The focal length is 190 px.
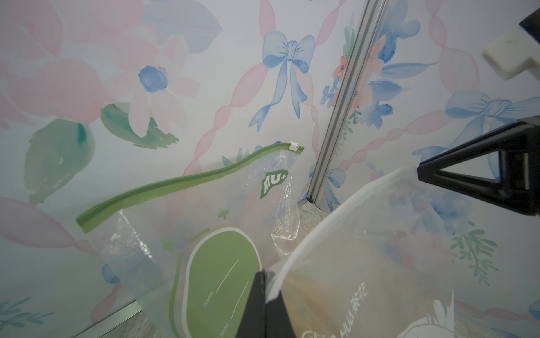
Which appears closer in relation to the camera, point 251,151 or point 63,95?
point 63,95

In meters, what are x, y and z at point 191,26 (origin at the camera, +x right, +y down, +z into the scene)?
(-0.089, -0.163, 0.227)

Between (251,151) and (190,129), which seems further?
(251,151)

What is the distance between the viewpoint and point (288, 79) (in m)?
0.375

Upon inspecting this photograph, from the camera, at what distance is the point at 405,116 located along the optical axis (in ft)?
1.510

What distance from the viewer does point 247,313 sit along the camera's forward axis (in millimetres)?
67

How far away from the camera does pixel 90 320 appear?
293 mm

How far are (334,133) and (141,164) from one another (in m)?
0.500

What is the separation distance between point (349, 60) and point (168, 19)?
1.470ft

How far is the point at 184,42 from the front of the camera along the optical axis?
0.749 ft

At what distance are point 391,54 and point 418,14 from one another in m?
0.076

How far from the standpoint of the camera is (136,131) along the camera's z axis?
0.233 metres

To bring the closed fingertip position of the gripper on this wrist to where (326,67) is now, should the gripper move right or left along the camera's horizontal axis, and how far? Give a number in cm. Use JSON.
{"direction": "right", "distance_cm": 14.1}

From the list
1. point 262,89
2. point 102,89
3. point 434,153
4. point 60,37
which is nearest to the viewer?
point 60,37

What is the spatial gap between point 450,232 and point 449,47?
1.252 ft

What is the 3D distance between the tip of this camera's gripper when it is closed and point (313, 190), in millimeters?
601

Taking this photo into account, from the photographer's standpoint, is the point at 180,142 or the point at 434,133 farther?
the point at 434,133

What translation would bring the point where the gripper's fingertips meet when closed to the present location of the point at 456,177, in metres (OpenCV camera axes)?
(0.195, -0.045, 0.097)

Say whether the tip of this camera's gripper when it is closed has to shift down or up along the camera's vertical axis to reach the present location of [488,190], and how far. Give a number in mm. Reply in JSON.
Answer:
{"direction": "up", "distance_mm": 35}

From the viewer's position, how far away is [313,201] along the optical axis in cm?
68.3

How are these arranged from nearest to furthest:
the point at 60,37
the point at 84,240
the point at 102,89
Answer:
the point at 60,37 → the point at 102,89 → the point at 84,240

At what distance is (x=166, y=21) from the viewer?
0.685 ft

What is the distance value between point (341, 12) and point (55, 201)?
553 millimetres

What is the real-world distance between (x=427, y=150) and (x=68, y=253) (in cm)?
67.7

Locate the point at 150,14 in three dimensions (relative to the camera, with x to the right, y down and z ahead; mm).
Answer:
(-120, -154, 198)

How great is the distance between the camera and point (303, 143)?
51.4 cm

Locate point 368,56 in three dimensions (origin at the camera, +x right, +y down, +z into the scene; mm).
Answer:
(264, -277, 484)
